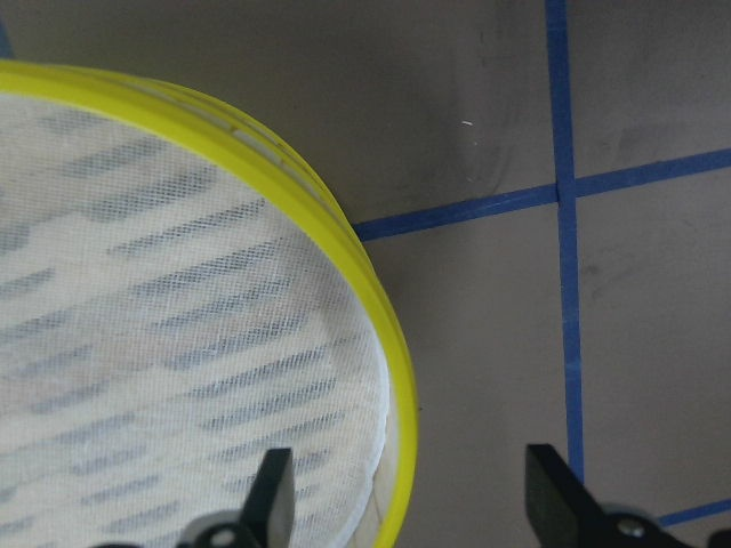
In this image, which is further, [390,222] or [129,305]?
[390,222]

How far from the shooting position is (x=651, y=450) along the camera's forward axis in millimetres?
332

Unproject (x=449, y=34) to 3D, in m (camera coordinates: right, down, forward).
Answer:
(0.035, -0.106, 0.238)

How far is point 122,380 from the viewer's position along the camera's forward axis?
17.8 centimetres

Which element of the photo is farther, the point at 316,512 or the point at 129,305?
the point at 316,512

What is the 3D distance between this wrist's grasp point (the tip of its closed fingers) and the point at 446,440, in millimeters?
158

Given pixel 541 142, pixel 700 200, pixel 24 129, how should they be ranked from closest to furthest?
pixel 24 129 < pixel 541 142 < pixel 700 200

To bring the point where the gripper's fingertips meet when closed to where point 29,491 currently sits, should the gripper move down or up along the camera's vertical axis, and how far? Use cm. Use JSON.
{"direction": "down", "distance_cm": 1.9}

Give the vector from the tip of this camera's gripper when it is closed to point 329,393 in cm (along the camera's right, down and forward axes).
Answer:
(-2.6, -1.6, 3.0)

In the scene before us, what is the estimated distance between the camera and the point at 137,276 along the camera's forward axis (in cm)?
16.8

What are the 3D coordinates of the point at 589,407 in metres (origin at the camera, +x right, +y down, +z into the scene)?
(0.130, 0.082, 0.315)

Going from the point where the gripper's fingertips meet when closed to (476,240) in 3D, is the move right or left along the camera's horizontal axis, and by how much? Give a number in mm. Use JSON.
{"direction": "right", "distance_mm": 43}

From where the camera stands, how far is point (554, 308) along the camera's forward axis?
0.952ft

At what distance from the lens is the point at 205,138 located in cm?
12.3

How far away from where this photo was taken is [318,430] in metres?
0.194

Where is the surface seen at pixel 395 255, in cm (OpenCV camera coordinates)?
(1.2, -0.8, 26.8)

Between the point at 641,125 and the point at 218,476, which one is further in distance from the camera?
the point at 641,125

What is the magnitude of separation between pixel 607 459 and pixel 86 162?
0.326 metres

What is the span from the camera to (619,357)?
12.06 inches

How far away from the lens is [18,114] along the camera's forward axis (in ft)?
0.477

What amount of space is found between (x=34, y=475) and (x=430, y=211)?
7.71 inches

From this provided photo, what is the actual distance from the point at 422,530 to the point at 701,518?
0.196 meters

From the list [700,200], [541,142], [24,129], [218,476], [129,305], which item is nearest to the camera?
[24,129]

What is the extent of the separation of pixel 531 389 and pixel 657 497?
0.131m

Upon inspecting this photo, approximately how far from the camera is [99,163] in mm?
154

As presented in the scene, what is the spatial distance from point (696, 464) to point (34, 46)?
0.431 metres

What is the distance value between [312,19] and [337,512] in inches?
8.04
